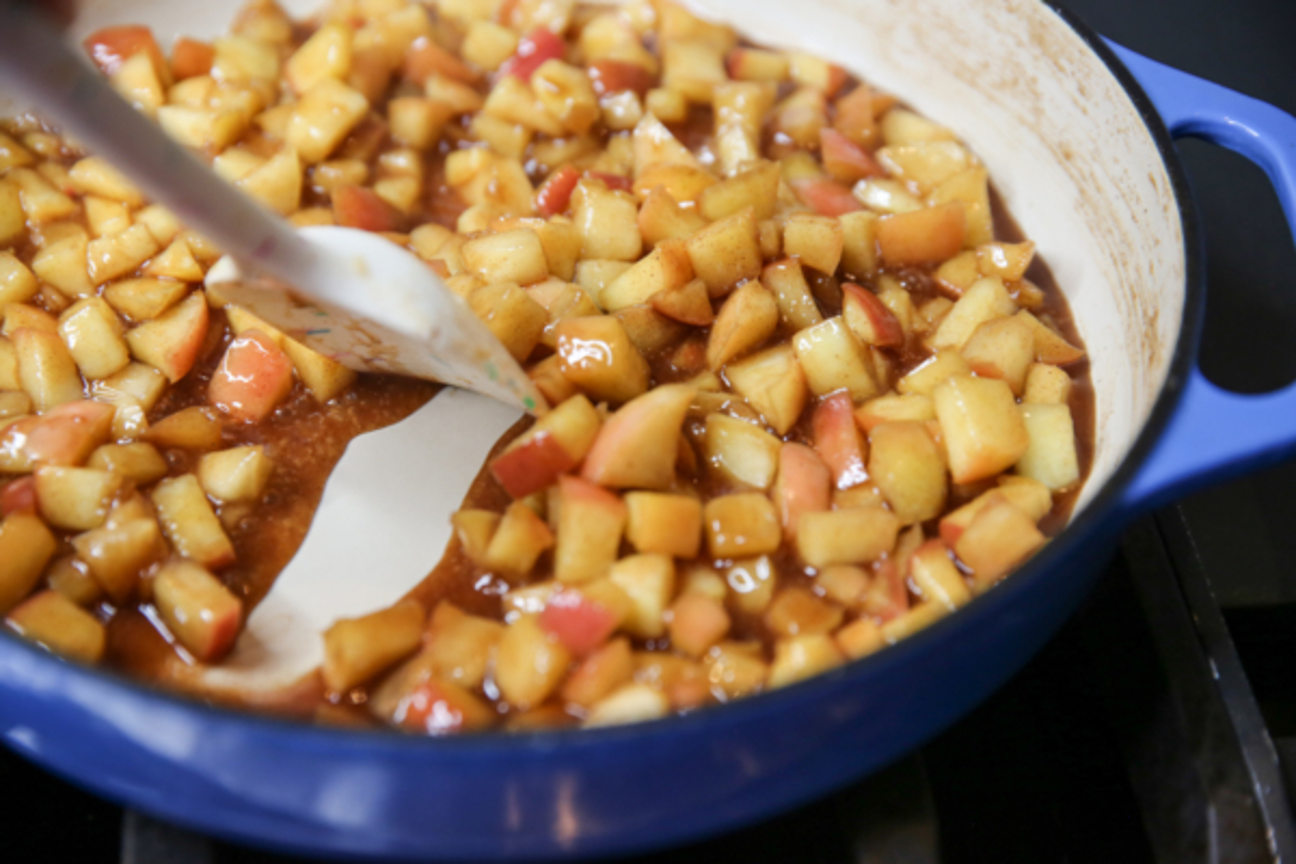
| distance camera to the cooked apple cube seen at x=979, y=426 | 29.9 cm |
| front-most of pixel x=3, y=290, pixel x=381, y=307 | pixel x=381, y=307 |
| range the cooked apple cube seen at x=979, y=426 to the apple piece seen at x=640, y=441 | 6.9 cm |
